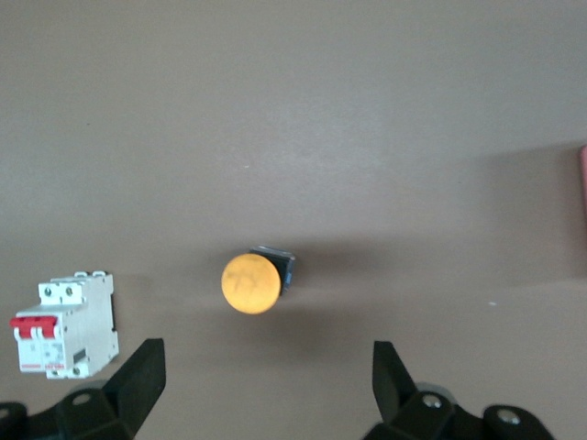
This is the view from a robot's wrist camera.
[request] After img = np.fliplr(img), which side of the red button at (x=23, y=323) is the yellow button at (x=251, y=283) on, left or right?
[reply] left
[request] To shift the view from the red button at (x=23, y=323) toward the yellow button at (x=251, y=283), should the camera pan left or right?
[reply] right
